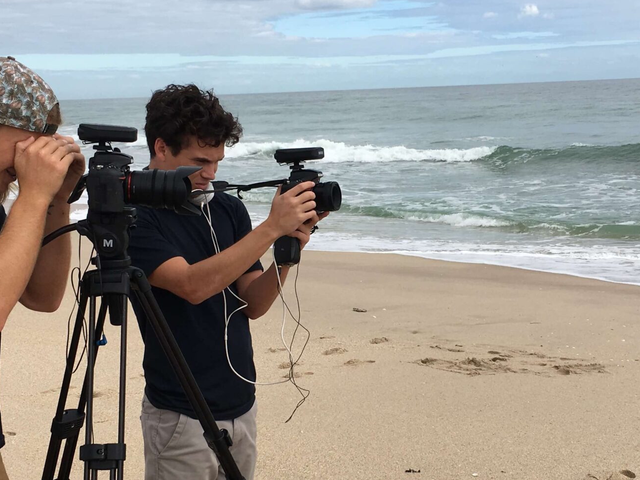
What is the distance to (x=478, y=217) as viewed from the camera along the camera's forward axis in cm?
1366

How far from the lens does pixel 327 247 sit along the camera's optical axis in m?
10.8

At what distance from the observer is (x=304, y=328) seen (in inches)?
255

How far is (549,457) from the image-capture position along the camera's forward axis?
4221 mm

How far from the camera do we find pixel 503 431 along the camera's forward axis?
453 cm

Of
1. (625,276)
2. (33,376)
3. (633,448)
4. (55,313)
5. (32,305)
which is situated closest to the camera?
(32,305)

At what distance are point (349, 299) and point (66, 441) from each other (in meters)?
5.43

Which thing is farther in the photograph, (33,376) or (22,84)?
(33,376)

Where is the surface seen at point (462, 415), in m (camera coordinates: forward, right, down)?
(4.76, 0.72, 0.88)

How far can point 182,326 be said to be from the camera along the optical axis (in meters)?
2.48

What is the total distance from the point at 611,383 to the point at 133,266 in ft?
12.4

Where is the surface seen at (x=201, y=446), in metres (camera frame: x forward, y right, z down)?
(2.43, -0.30, 0.53)

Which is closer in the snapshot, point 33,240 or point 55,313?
point 33,240

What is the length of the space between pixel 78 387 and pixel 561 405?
2.64 m

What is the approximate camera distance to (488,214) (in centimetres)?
1390

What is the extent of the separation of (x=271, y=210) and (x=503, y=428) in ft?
8.62

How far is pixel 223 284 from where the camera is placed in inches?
91.3

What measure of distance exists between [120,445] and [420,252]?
8565 mm

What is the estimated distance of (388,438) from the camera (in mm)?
4508

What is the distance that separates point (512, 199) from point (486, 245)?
4867 millimetres

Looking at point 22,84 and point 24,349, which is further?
point 24,349

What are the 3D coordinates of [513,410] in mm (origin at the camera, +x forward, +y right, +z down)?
(4802, 987, 866)

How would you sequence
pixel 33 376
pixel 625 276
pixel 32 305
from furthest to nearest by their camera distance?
pixel 625 276, pixel 33 376, pixel 32 305
